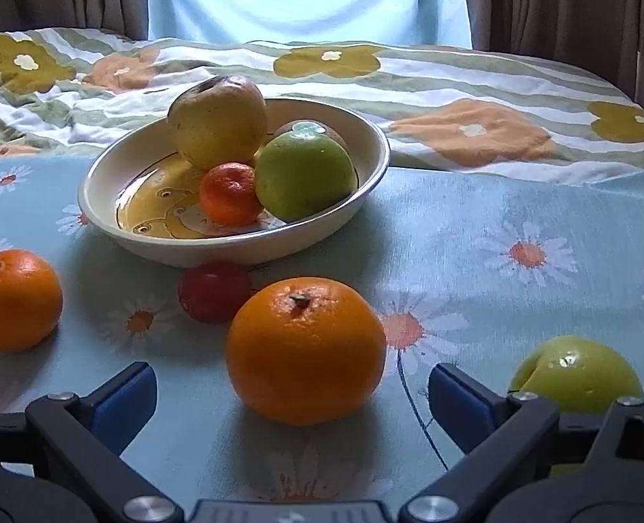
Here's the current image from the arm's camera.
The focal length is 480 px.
1. Camera-to-surface at <510, 95> range?
938 millimetres
2. Camera-to-surface at <102, 164> range?
311 millimetres
3. Camera-to-surface at <219, 264> range?
233 millimetres
4. Camera-to-surface at <622, 131> range?
795 millimetres
5. Camera-to-surface at <639, 92> range?
1158 millimetres
